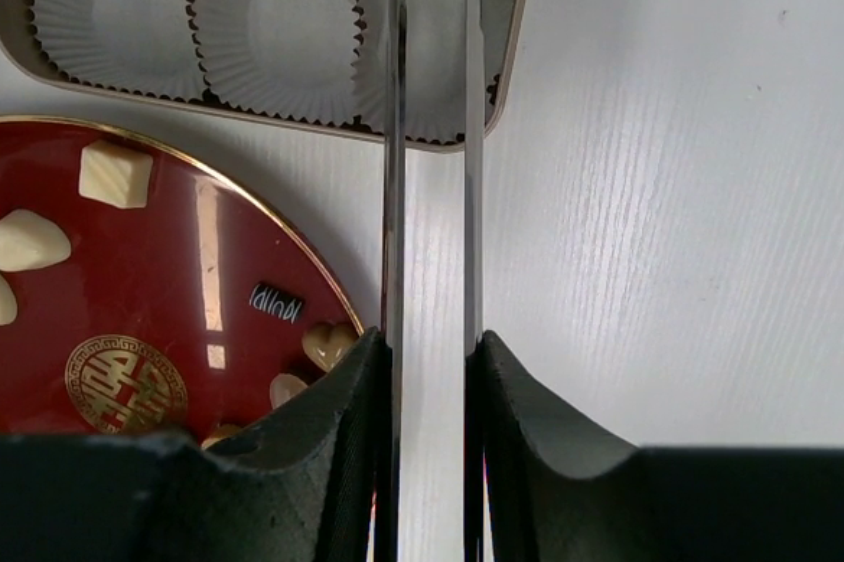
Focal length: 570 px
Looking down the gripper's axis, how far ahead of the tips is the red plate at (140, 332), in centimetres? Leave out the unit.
8
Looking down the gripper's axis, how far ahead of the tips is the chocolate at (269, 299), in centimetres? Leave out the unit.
9
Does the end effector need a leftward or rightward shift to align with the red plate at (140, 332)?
left
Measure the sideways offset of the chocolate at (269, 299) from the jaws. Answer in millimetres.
83 to the left
